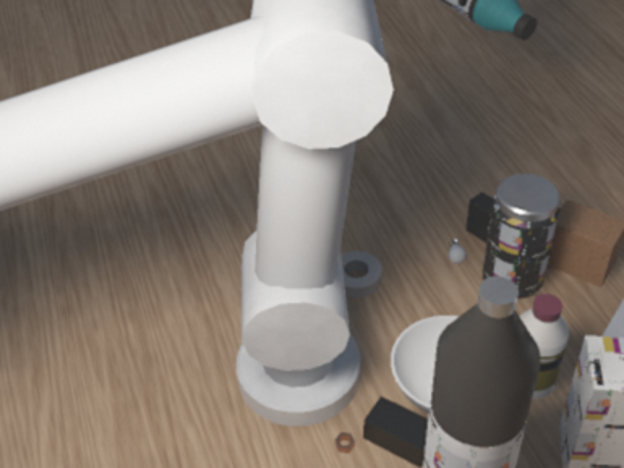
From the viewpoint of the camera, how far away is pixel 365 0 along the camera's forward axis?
689mm

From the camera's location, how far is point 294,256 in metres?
0.805

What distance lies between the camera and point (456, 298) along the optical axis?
3.536ft

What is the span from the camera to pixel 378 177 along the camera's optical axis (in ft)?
4.111

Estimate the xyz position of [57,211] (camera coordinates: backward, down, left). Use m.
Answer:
(-1.224, -0.032, 0.360)

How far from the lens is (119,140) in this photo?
0.674 m

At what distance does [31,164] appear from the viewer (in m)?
0.675

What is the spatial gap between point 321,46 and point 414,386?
476mm

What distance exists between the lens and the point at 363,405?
38.09 inches

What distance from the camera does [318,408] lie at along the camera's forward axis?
3.051 ft

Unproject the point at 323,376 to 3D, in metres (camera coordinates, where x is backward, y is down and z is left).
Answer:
(-0.950, 0.158, -0.013)

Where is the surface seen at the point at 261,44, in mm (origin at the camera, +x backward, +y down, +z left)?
(-655, -144, 38)

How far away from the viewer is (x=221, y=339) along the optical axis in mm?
1045
